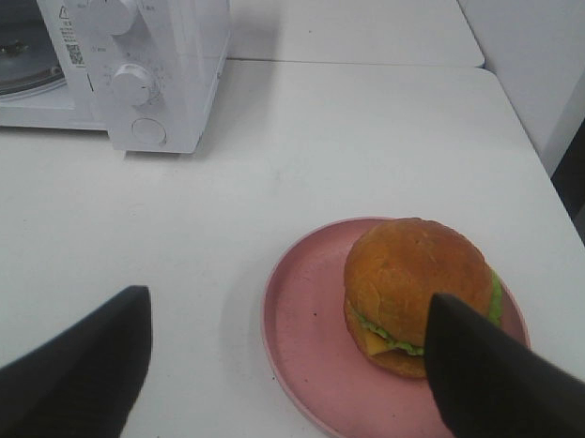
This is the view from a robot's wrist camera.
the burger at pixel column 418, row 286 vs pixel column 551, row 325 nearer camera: the burger at pixel column 418, row 286
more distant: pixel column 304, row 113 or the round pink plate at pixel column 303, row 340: pixel column 304, row 113
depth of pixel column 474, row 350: 98 mm
